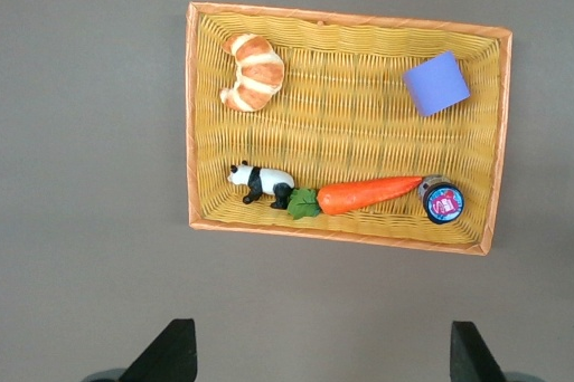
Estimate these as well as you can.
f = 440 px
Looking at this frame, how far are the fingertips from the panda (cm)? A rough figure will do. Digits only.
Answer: 43
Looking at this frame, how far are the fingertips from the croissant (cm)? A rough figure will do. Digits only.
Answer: 44
